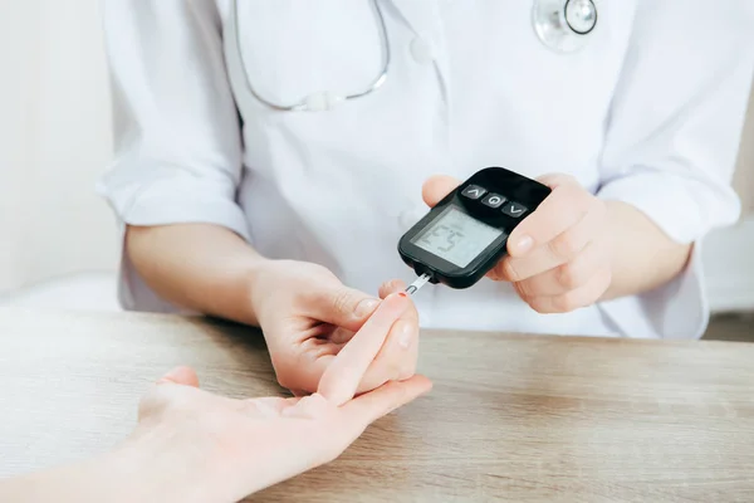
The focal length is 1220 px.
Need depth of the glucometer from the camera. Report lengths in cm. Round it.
roughly 73 centimetres
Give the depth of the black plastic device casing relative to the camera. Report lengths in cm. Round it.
roughly 73 centimetres
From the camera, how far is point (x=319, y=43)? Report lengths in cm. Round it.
roughly 83 centimetres
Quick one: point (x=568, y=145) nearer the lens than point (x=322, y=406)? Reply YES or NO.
NO
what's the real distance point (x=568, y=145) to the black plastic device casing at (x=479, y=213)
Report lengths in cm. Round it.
roughly 15 centimetres
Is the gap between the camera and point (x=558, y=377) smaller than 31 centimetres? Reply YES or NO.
NO
